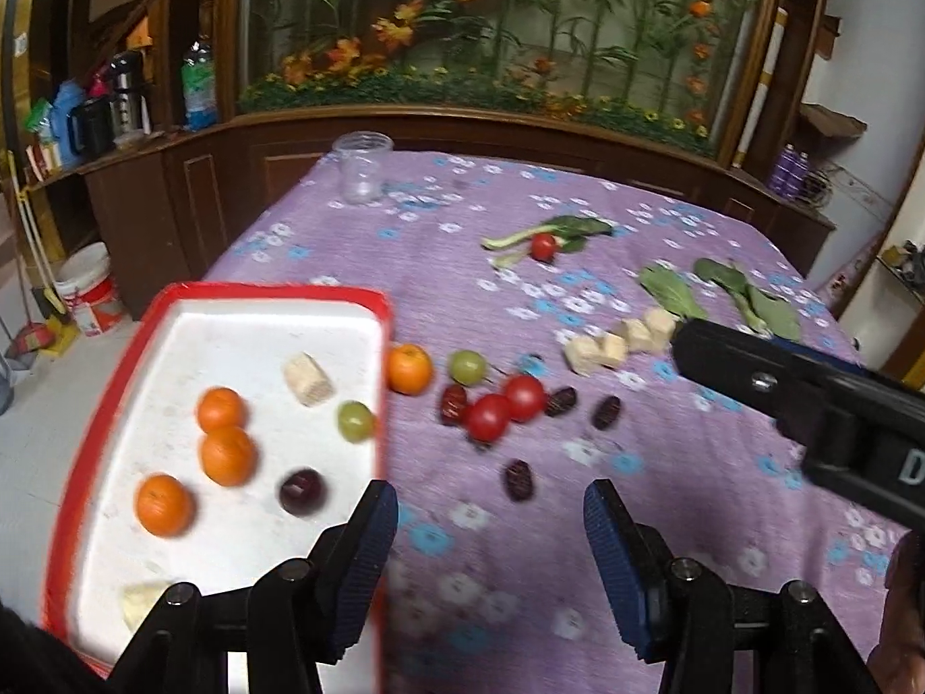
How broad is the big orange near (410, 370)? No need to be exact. Maybe 0.03 m.
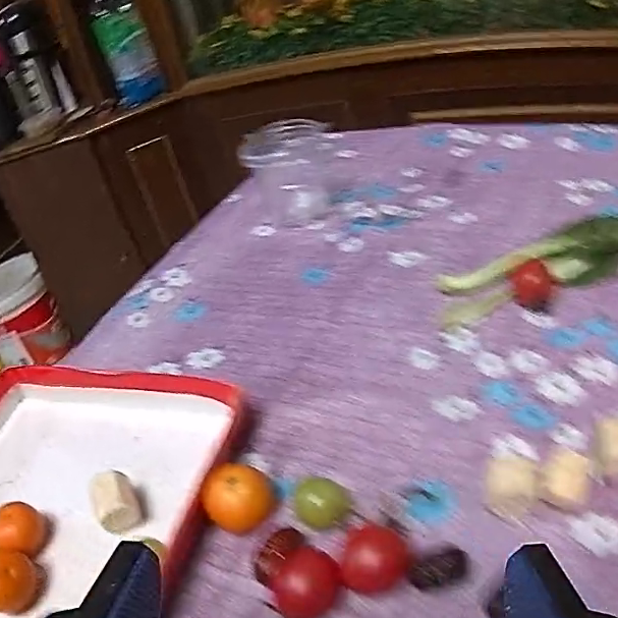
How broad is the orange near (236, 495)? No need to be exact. Maybe 0.04 m.
